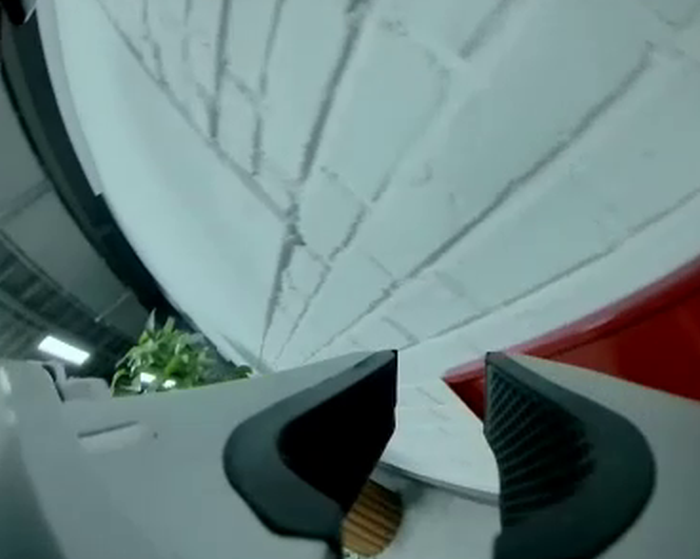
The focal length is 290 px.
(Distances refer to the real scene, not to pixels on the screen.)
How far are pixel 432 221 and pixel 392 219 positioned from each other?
0.108 feet

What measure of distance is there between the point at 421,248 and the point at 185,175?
386 millimetres

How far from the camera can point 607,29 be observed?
0.05m

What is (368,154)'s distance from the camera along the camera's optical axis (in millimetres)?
170

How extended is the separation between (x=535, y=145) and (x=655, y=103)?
0.177 ft

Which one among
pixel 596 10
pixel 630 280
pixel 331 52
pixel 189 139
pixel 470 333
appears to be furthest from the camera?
pixel 189 139

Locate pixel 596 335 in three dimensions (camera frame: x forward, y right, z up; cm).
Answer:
(14.1, 15.1, -4.4)

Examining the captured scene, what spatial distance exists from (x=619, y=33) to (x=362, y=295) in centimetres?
28.1

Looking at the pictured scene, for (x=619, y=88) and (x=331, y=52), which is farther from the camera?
(x=331, y=52)

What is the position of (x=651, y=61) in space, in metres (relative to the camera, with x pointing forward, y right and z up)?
(0.043, 0.098, 0.072)

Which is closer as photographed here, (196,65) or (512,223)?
(512,223)

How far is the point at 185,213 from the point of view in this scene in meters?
0.52

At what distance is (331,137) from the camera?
182 mm

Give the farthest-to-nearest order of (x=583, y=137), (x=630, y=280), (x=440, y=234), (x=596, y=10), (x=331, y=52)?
1. (x=440, y=234)
2. (x=331, y=52)
3. (x=630, y=280)
4. (x=583, y=137)
5. (x=596, y=10)

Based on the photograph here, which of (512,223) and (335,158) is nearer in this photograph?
(512,223)

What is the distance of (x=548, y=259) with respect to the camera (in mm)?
132

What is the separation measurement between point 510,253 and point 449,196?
5.0 cm

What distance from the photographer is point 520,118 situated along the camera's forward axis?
94 millimetres

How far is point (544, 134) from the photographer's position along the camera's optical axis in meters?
0.09

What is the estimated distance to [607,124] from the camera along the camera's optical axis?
7.0cm

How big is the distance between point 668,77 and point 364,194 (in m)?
0.18

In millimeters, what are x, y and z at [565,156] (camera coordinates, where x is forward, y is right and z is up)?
(91, 90, 51)

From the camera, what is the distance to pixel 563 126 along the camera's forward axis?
0.08 m
